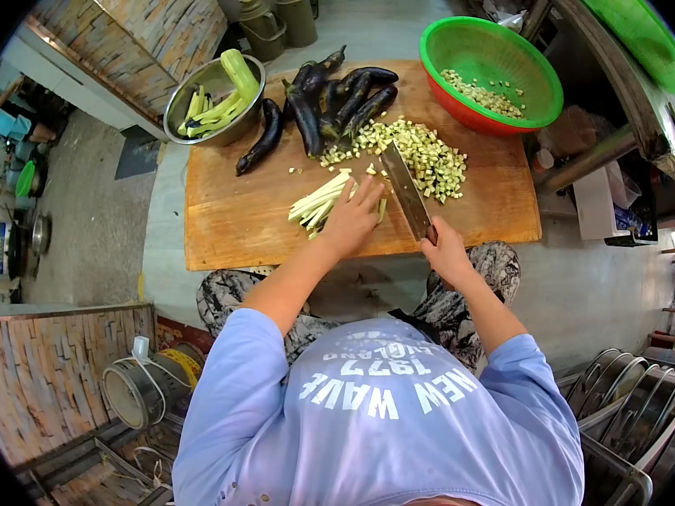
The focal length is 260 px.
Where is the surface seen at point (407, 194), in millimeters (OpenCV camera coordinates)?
(132, -110, 467)

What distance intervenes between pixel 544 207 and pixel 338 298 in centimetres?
81.5

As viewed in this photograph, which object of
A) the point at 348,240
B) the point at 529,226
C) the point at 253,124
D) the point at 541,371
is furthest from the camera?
the point at 253,124

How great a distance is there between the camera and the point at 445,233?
0.389m

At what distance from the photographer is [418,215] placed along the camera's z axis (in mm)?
454

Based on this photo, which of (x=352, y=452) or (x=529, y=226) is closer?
(x=352, y=452)

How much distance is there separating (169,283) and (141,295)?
0.199 metres

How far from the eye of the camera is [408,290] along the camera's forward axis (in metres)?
0.859

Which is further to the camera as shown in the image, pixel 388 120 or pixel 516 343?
pixel 388 120

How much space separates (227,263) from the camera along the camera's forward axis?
1.797 feet

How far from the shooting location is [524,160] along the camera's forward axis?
1.632ft

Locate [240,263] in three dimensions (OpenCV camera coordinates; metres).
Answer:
(-0.214, 0.023, 0.544)

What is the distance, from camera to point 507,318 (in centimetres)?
31.1

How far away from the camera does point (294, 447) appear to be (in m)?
0.161

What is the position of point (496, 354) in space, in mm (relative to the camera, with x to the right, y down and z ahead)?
(233, 150, 309)

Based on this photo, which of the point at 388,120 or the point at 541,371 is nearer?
the point at 541,371

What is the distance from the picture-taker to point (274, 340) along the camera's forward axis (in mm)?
300

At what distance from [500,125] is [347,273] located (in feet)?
2.108

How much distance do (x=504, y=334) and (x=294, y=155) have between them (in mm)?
541

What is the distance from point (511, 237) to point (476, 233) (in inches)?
3.88

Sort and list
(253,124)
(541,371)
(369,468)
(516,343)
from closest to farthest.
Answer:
(369,468) < (541,371) < (516,343) < (253,124)

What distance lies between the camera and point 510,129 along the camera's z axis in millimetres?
427

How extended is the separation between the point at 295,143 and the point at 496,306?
20.69 inches
